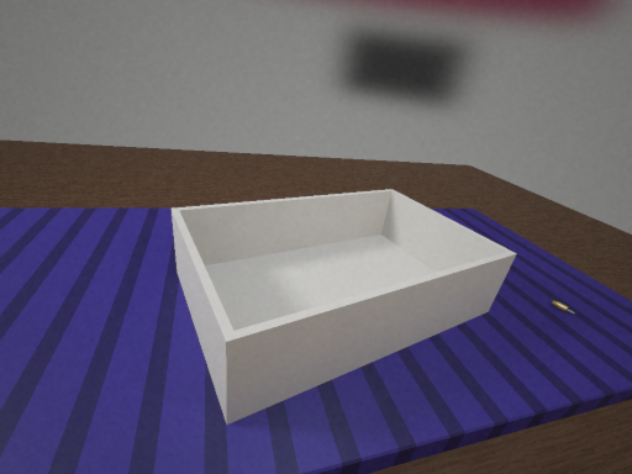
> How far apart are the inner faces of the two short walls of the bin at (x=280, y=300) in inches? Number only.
15.3
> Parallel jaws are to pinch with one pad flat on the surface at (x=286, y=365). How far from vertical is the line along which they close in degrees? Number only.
90
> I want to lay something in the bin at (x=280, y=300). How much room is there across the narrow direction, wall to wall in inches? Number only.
9.4
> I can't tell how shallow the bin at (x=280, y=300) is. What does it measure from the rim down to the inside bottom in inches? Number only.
3.8
